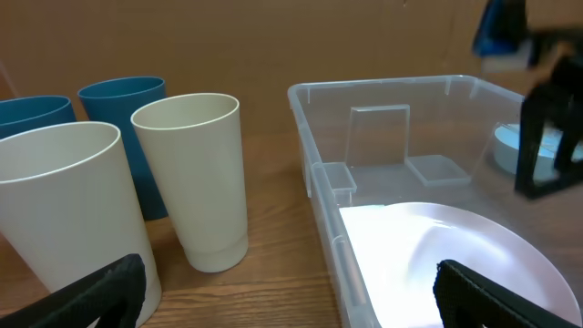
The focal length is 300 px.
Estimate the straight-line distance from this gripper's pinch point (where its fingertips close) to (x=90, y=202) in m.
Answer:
0.154

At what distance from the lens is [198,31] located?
514 millimetres

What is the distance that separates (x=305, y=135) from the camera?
0.982 feet

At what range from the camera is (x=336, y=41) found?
1.800ft

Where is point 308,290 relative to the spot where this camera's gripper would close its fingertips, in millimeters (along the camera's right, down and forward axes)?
(16, 88, 191)

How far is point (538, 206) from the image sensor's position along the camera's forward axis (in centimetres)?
38.1

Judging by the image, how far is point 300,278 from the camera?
29.8cm

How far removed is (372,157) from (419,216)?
6.37 inches

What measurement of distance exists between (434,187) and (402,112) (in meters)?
0.120

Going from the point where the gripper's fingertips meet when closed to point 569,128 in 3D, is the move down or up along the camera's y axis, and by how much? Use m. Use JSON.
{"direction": "up", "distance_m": 0.057}

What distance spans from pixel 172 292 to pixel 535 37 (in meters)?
0.376

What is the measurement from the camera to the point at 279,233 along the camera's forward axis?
357 mm

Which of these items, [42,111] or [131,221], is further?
[42,111]

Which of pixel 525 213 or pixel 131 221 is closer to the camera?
pixel 131 221

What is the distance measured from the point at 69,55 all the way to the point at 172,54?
0.575 ft

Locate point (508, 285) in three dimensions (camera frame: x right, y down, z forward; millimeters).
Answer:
(193, 108, 262)

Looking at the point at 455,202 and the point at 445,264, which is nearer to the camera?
the point at 445,264

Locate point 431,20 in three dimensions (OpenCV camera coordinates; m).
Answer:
(0.259, -0.271, 0.549)

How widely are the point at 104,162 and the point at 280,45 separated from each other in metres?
0.428

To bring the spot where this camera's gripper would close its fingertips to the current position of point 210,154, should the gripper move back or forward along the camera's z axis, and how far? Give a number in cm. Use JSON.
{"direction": "forward", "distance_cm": 13.9}

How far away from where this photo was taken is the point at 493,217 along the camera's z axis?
14.44 inches

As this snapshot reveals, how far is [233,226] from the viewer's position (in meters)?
0.288

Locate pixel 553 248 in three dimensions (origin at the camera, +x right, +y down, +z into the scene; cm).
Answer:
(28.4, 9.1, 31.9)

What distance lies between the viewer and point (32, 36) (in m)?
0.493

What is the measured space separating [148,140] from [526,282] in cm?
34.6

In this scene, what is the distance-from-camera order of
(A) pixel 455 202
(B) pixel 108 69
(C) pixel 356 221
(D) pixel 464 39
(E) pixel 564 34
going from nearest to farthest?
(E) pixel 564 34, (C) pixel 356 221, (A) pixel 455 202, (B) pixel 108 69, (D) pixel 464 39

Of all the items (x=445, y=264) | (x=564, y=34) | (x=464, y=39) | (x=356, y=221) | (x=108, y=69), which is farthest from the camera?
(x=464, y=39)
